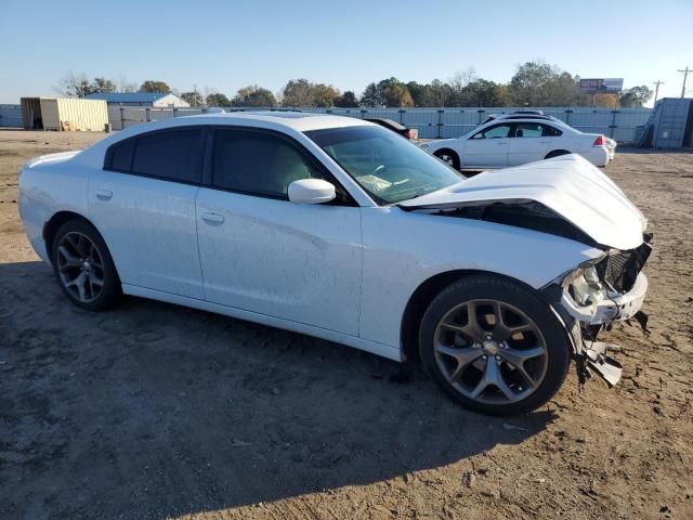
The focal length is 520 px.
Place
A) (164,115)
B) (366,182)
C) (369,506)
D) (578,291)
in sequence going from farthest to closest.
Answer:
(164,115) > (366,182) > (578,291) > (369,506)

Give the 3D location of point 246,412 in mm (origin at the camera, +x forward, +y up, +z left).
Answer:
(3076, -897, 591)

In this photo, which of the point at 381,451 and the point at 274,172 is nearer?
the point at 381,451

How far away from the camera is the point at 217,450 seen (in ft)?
9.02

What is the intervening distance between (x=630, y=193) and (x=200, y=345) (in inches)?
444

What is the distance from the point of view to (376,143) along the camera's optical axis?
3.99m

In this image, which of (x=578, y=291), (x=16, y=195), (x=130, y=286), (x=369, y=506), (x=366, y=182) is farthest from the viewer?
(x=16, y=195)

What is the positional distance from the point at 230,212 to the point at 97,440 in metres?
1.59

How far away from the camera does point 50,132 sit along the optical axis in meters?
41.1

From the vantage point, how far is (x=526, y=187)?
3.11 meters

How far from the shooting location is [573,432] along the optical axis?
286 cm

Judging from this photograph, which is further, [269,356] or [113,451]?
[269,356]

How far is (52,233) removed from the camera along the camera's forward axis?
15.2 feet

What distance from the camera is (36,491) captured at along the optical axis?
2449mm

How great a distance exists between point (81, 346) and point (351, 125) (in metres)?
2.64

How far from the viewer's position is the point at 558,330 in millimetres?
2713

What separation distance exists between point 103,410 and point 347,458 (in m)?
1.51

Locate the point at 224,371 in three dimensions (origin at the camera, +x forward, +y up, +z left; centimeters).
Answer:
(355, -76, 83)

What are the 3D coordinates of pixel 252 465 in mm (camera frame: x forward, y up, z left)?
(2633, -1036, 473)

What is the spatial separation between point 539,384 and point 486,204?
40.4 inches

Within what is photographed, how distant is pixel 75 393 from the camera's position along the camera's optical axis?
3.28 metres

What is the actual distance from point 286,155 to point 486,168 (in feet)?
39.3
